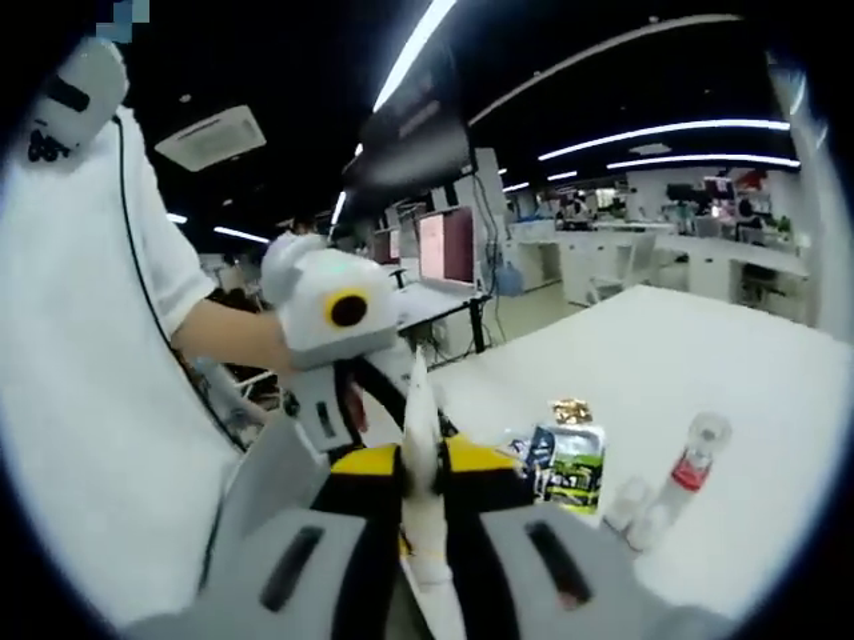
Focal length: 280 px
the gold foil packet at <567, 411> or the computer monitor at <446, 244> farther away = computer monitor
